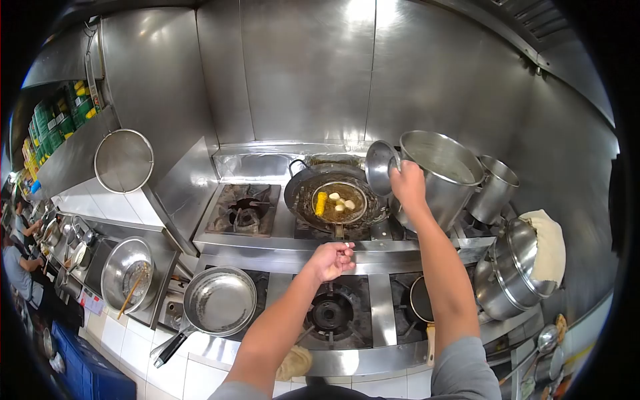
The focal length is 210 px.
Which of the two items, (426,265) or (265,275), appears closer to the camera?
(426,265)

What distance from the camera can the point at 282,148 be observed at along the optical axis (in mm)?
987

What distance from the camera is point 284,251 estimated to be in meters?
0.878

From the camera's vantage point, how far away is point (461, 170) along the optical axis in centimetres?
66.4

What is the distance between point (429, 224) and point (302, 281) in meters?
0.280

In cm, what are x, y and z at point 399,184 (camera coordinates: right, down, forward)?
(19.1, -4.6, 42.2)

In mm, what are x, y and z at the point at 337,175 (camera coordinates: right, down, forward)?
(113, -134, 912)

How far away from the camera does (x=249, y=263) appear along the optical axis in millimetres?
830

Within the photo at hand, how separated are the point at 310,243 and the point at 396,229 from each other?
35.9 cm

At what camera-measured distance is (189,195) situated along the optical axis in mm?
781

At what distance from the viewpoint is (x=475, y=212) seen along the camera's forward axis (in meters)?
0.797

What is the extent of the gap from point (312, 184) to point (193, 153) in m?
0.552

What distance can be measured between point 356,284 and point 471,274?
603 millimetres

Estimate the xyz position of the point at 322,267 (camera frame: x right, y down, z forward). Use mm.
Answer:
(23, 145, 465)

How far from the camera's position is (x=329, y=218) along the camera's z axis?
75.9cm

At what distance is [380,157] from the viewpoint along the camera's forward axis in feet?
1.853

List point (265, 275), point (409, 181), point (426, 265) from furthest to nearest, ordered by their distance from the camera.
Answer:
point (265, 275), point (409, 181), point (426, 265)

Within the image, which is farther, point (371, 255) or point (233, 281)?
point (371, 255)

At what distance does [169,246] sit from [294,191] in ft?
2.121

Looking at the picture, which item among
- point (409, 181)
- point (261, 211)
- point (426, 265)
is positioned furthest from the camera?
point (261, 211)

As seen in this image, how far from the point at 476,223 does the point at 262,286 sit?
3.418 feet

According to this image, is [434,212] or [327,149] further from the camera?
[327,149]

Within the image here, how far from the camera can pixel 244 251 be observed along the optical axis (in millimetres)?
854
